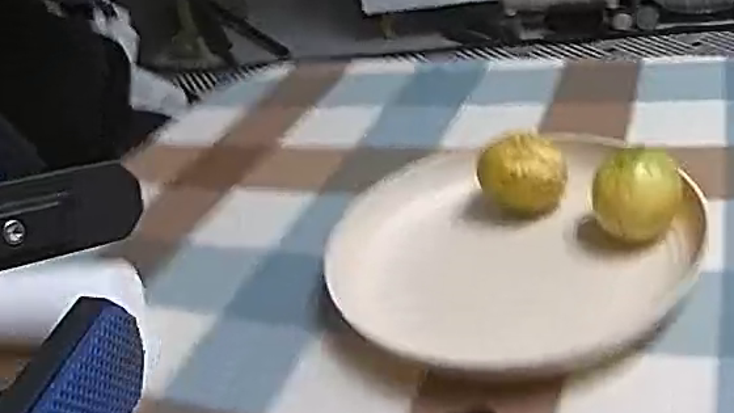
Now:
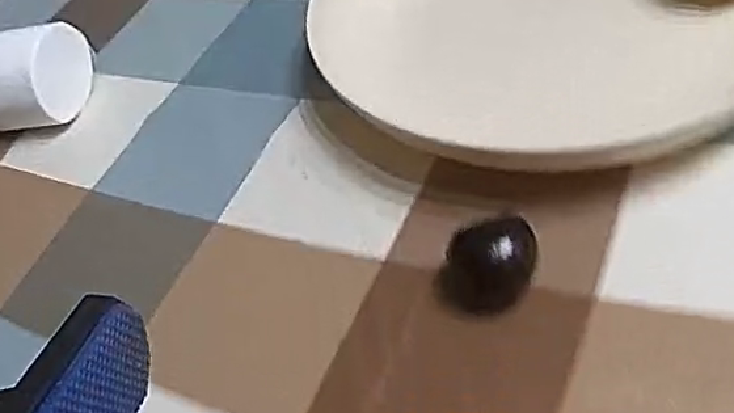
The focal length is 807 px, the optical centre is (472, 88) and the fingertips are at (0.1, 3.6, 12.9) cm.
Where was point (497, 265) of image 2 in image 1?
out of view
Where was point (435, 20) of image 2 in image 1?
[423, 268]
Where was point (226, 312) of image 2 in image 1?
out of view
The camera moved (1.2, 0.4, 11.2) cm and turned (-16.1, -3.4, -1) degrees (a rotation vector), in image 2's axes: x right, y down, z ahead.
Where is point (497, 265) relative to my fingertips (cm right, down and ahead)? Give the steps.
In image 1: out of view, so can't triangulate
Estimated depth ~ 22.1 cm
Right of the camera = (x - centre x) * depth / focal length = (497 - 472) * 22.1 / 807 = 0.7 cm
Down from the camera = (y - centre y) * depth / focal length = (265 - 88) * 22.1 / 807 = 4.8 cm
Offset = (right, down, depth) - fingertips = (0.7, 4.8, 22.1) - (0.1, 3.6, 12.9) = (0.6, 1.2, 9.2) cm
Would closing now pinch that exact spot? no
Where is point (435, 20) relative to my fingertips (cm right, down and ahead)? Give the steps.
In image 1: (423, 268)
Lens distortion: too large to triangulate
Estimated depth ~ 33.6 cm
Right of the camera = (x - centre x) * depth / focal length = (435 - 472) * 33.6 / 807 = -1.5 cm
Down from the camera = (y - centre y) * depth / focal length = (20 - 88) * 33.6 / 807 = -2.8 cm
Offset = (right, down, depth) - fingertips = (-1.5, -2.8, 33.6) - (0.1, 3.6, 12.9) = (-1.6, -6.4, 20.7) cm
Would closing now pinch that exact spot? no
